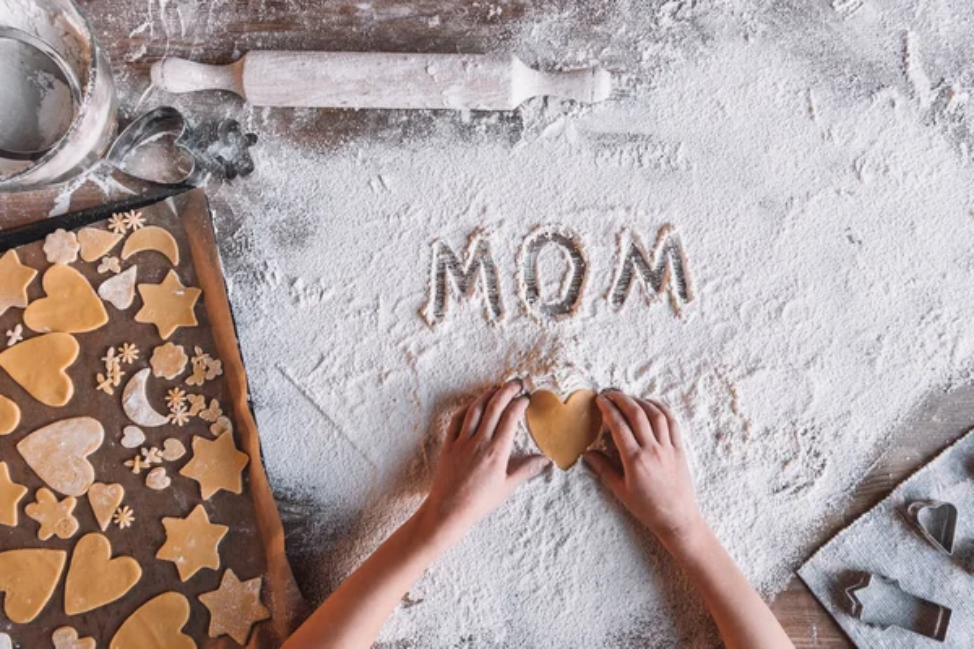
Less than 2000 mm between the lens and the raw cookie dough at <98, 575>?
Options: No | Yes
Yes
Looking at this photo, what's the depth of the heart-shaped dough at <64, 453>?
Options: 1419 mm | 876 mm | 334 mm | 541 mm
876 mm
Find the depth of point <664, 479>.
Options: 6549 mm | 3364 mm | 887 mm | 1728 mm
887 mm
